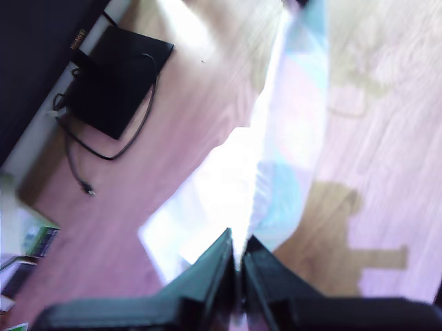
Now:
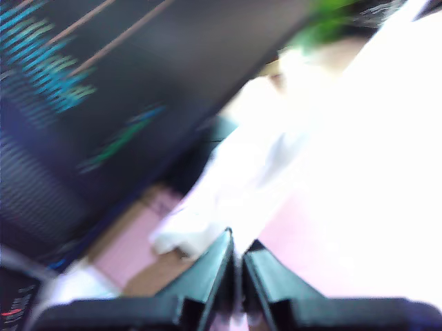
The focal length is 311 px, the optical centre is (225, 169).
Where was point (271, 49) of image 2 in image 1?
out of view
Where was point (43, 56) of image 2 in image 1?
out of view
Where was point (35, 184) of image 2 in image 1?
out of view
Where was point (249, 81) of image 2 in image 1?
out of view
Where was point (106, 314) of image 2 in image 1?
on the gripper
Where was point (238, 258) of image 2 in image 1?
moved
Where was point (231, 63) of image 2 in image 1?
out of view
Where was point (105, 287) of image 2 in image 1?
[33, 221]
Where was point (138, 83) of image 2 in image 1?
out of view
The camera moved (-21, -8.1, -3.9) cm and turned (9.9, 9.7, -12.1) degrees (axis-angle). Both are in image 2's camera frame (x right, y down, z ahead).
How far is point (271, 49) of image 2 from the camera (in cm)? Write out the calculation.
Match in image 1: out of view, so can't triangulate
Depth by eye ≈ 48.9 cm
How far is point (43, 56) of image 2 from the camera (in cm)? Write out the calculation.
Match in image 1: out of view, so can't triangulate
Depth by eye ≈ 27.3 cm
